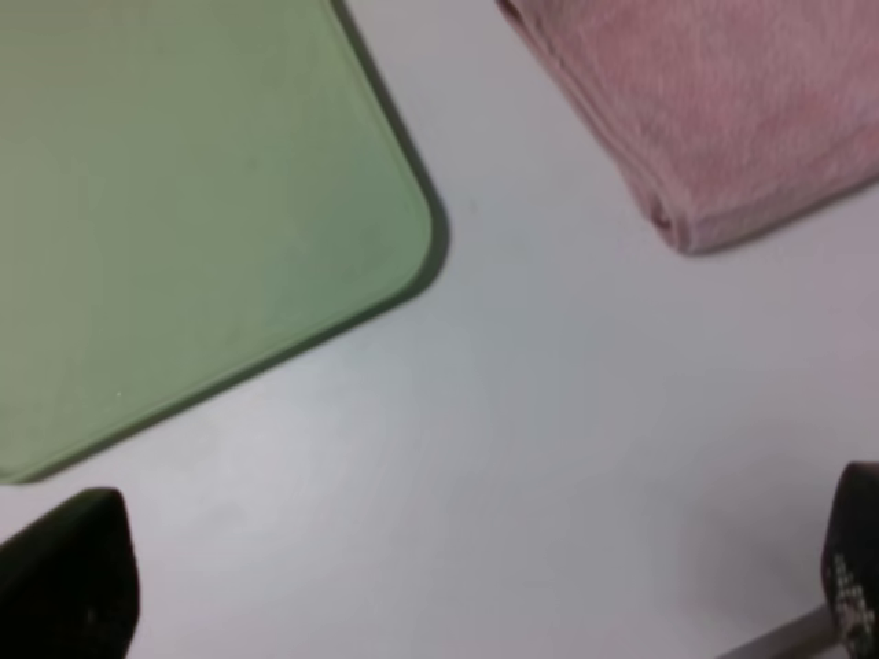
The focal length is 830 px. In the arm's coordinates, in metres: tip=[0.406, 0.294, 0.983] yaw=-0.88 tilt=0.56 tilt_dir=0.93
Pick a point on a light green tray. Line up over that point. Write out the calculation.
Light green tray: pixel (214, 199)
Spot straight below the gripper: (534, 478)
Error right in the image ≈ -0.154 m
Error up in the image ≈ 0.136 m
Image right, in the arm's axes = (cos(yaw), sin(yaw)) = (cos(-0.88), sin(-0.88)) = (0.637, -0.771)
Image up, in the arm's axes = (-sin(yaw), cos(yaw)) = (0.771, 0.637)
Move = error right × image right + error up × image up = -0.154 × (0.637, -0.771) + 0.136 × (0.771, 0.637) = (0.007, 0.205) m
New position = tip + move = (0.406, 0.294) + (0.007, 0.205) = (0.413, 0.499) m
Length of the move = √(0.007² + 0.205²) = 0.205 m
Already lined up (within 0.02 m)? 0.205 ≥ 0.02, so no
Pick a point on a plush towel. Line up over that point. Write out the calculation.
Plush towel: pixel (734, 109)
Spot straight below the gripper: (534, 478)
Error right in the image ≈ 0.089 m
Error up in the image ≈ 0.156 m
Image right, in the arm's axes = (cos(yaw), sin(yaw)) = (cos(-0.88), sin(-0.88)) = (0.637, -0.771)
Image up, in the arm's axes = (-sin(yaw), cos(yaw)) = (0.771, 0.637)
Move = error right × image right + error up × image up = 0.089 × (0.637, -0.771) + 0.156 × (0.771, 0.637) = (0.177, 0.031) m
New position = tip + move = (0.406, 0.294) + (0.177, 0.031) = (0.583, 0.325) m
Length of the move = √(0.177² + 0.031²) = 0.180 m
Already lined up (within 0.02 m)? 0.180 ≥ 0.02, so no
